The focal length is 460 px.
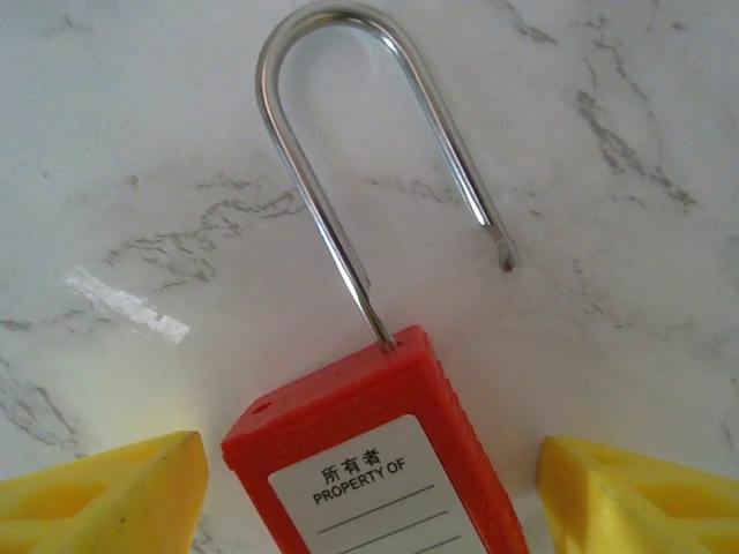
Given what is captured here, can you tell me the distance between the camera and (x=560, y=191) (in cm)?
8.4

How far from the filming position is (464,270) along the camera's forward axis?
0.088 meters

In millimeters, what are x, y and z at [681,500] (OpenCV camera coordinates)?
(49, 35, 71)

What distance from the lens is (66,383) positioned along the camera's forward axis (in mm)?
97

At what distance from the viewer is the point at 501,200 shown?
0.085m

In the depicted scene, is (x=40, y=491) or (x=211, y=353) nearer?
(x=40, y=491)

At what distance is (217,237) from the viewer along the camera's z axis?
8.9 cm

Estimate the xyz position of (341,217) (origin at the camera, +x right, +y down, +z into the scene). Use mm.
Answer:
(-5, -12, 87)

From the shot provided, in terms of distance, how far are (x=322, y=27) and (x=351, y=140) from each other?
0.021 meters

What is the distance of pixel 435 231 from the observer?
0.285 ft

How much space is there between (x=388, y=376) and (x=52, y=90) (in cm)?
8.3

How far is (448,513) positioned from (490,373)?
0.092 feet

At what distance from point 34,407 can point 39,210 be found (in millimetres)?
43

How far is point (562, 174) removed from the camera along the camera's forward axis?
0.084 meters

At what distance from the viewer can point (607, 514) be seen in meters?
0.068

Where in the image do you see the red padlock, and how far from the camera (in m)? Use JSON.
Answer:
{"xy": [346, 427], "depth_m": 0.073}
